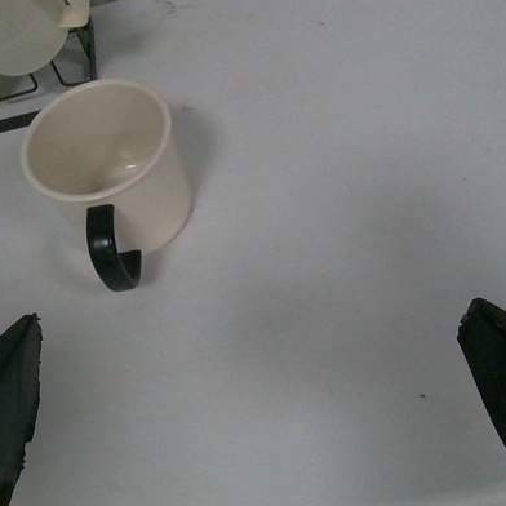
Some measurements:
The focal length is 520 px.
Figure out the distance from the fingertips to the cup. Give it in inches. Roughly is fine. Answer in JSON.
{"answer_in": 12}
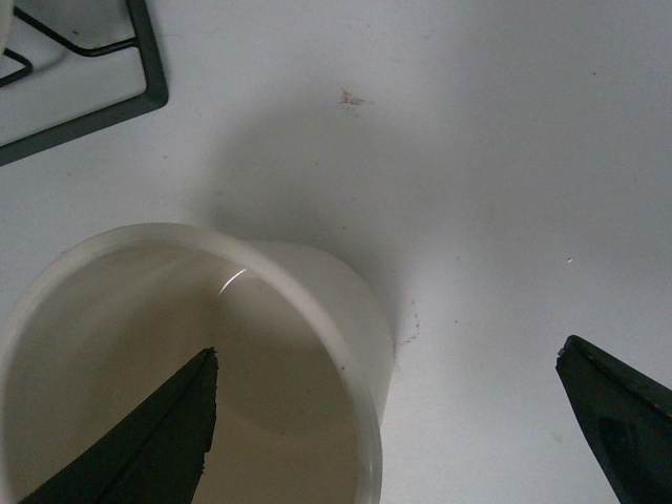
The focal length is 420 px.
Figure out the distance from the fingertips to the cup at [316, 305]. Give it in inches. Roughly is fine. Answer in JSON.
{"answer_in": 1}
